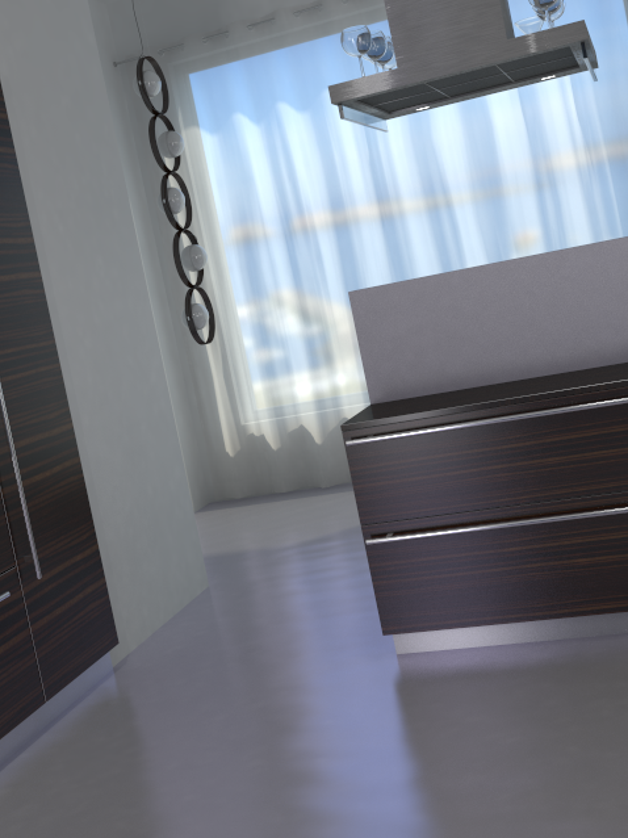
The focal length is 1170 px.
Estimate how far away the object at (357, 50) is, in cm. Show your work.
Opposite edges: (366, 25), (360, 76)
True size ≈ 20.1 cm
Size in pixels = √((366 − 360)² + (76 − 25)²) = 51 px
Depth = focal length × true size ÷ size in pixels = 1170 × 20.1 ÷ 51 = 461.1 cm
